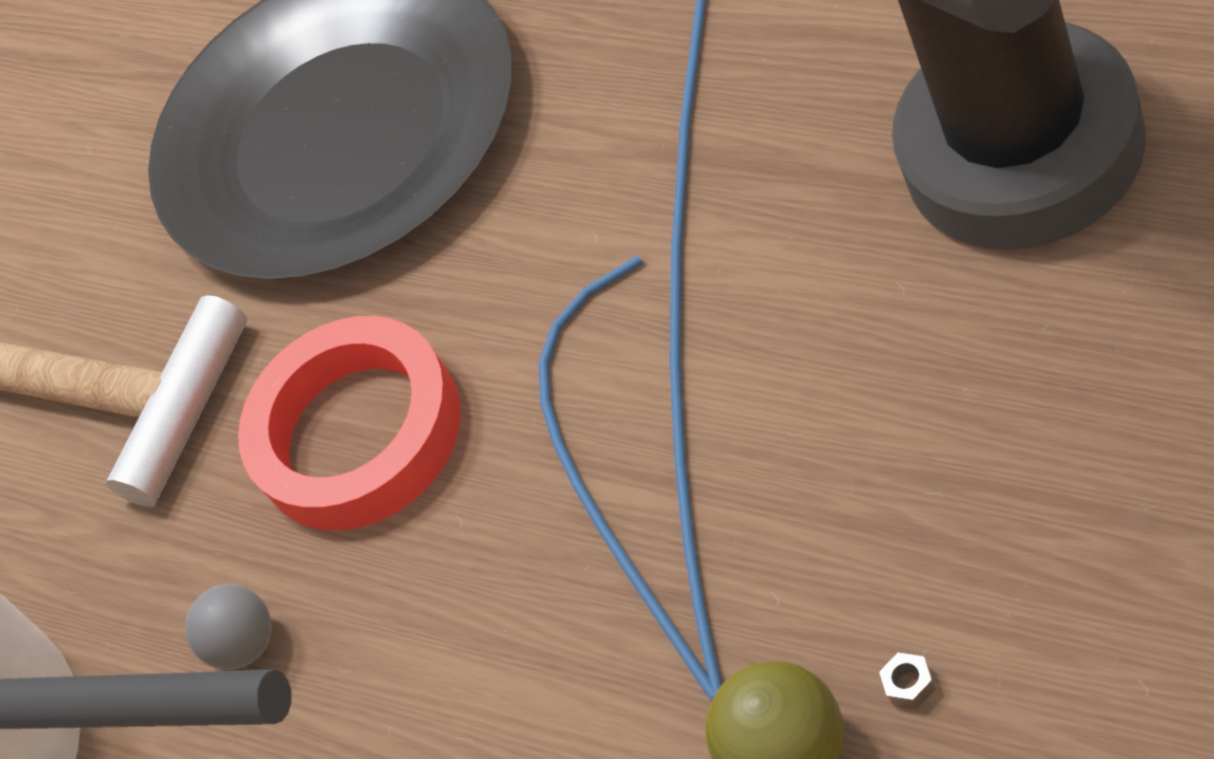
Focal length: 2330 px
Prompt: Measure how much further back the plate at [325, 129] is relative to the ball at [774, 715]. Report lengths in metres. Digits only.
Response: 0.332

Prompt: How far back from the lens is the spot at pixel [268, 416]? Report lengths in metres. Digits only.
Response: 1.143

Prompt: So how far is the ball at [774, 715] from the spot at pixel [25, 613]? Report lengths in metres. Digits only.
Response: 0.423

Prompt: How far away from the viewer does the spot at pixel [857, 217] sit? Report lengths in metres. Digits only.
Response: 1.120

Prompt: Compute the depth of the spot at pixel [25, 613] in camera coordinates. Report lengths in metres. Digits only.
Response: 1.159

Prompt: Identify whichever of the spot at pixel [829, 710] and the spot at pixel [906, 44] lies farther from the camera.
Response: spot at pixel [906, 44]

Prompt: camera to the spot at pixel [413, 342] distance pls
Report lengths in metres. Digits only.
Response: 1.138

Prompt: Could you estimate how far the spot at pixel [720, 358] is from the camera? Report lengths in metres. Digits only.
Response: 1.102

